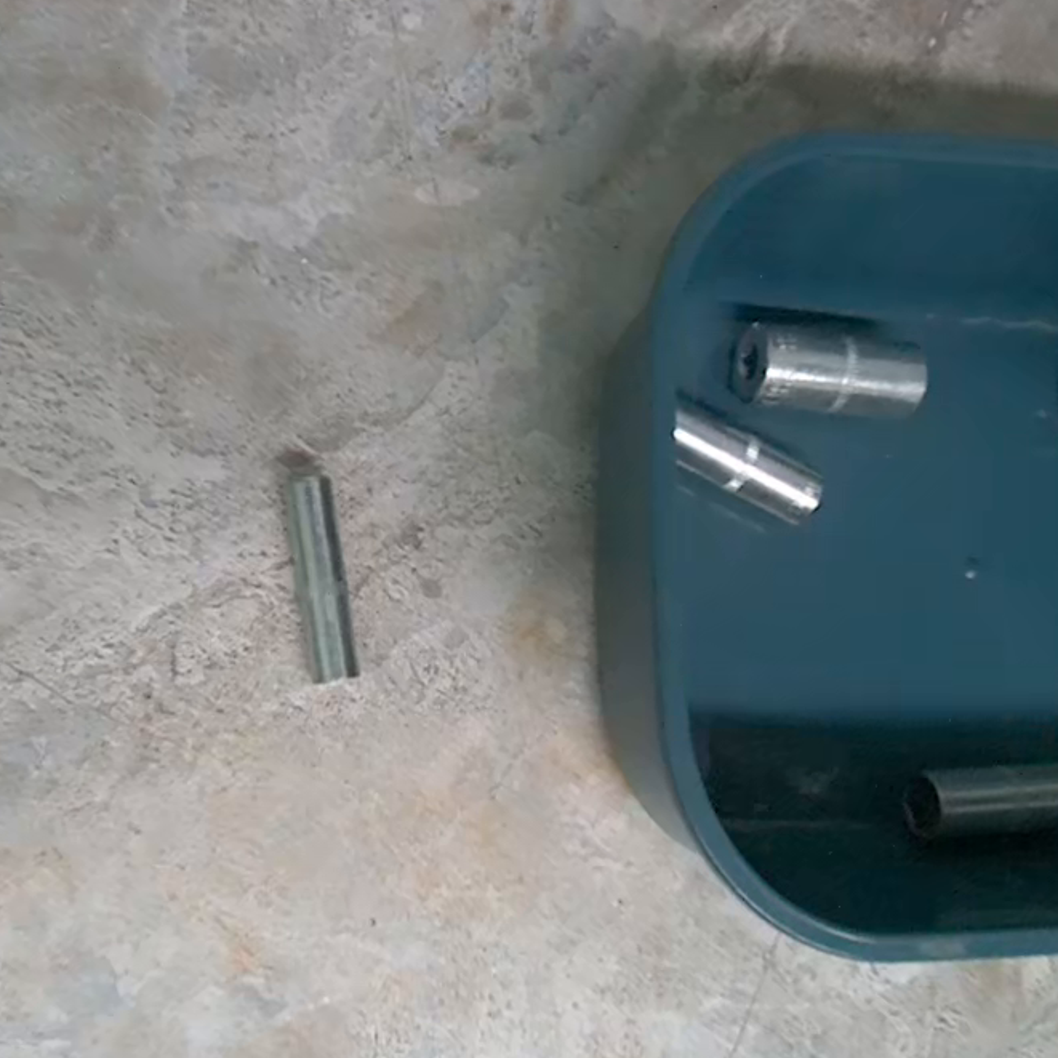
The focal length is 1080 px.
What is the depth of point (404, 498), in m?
0.27
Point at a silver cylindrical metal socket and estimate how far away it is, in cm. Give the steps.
Location: (797, 365)
Edge pixels: (731, 361), (926, 376)
Size in the image = √((926 - 731)² + (376 - 361)²) = 196 px
Physical size ≈ 5.1 cm
Depth = focal length × physical size / size in the image = 1080 × 5.1 / 196 = 28.1 cm
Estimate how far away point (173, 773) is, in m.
0.26
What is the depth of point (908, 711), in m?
0.29
